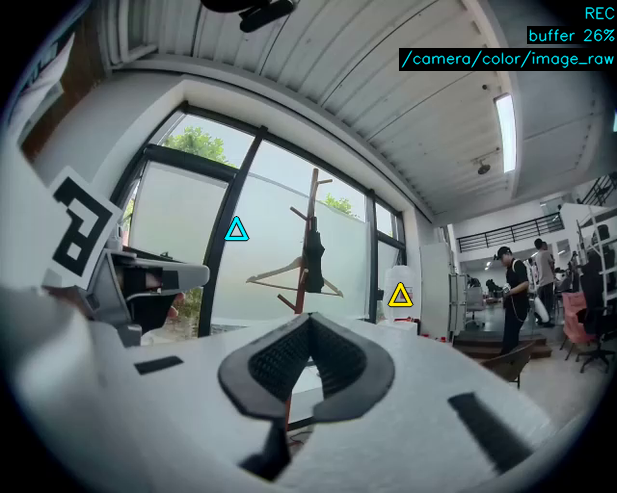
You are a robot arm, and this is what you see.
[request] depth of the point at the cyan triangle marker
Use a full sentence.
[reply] In camera coordinates, the point at the cyan triangle marker has a depth of 108.5 cm.
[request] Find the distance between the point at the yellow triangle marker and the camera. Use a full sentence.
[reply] The z-distance from the camera to the point at the yellow triangle marker is 105.4 cm.
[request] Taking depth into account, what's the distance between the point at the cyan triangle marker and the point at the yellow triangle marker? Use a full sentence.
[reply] Measured in 3D, the distance from the point at the cyan triangle marker to the point at the yellow triangle marker is 144.1 cm.
